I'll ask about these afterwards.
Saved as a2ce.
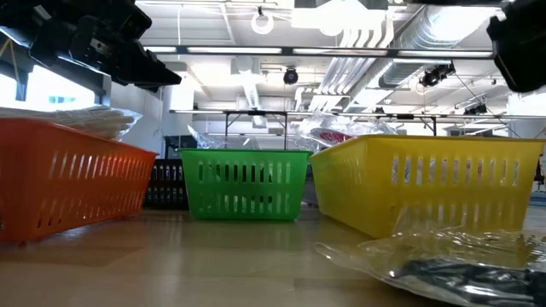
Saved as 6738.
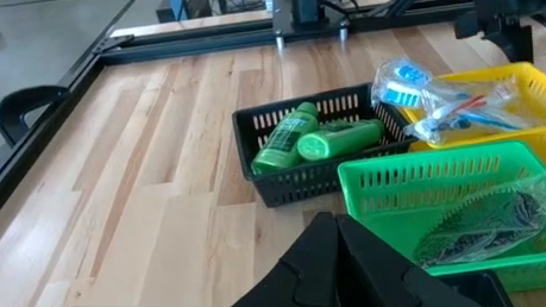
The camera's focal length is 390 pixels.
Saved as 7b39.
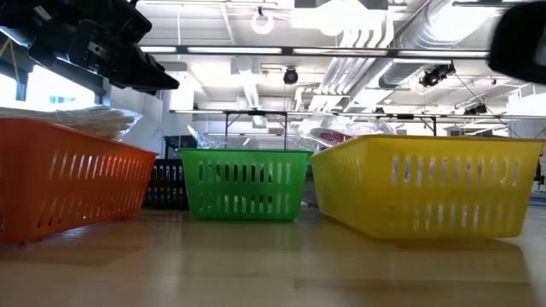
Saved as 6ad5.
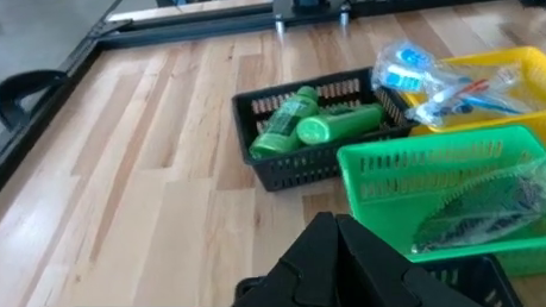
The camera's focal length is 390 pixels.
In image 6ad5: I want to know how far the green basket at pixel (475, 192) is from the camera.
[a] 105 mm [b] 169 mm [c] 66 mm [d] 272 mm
[d] 272 mm
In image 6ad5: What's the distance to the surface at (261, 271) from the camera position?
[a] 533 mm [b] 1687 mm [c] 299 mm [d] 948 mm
[c] 299 mm
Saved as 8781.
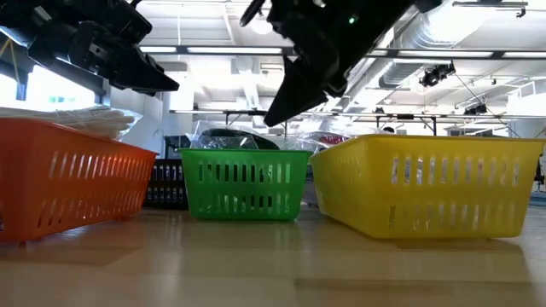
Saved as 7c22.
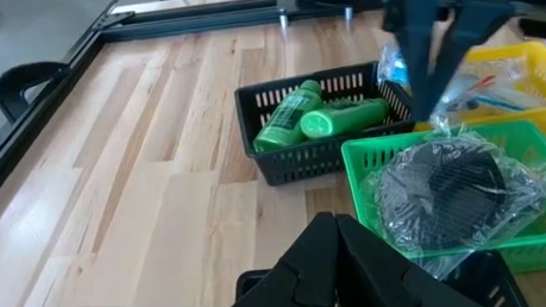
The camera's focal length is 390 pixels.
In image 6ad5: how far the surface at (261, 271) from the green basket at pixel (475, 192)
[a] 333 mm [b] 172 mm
[b] 172 mm
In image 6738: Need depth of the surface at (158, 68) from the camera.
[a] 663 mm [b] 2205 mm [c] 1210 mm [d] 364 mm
[a] 663 mm
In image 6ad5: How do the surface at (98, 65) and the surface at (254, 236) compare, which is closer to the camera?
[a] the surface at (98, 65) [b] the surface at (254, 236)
[b] the surface at (254, 236)
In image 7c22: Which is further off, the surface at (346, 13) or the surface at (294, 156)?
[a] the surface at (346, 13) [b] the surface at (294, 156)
[a] the surface at (346, 13)
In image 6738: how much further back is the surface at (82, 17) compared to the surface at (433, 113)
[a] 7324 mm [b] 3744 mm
[b] 3744 mm
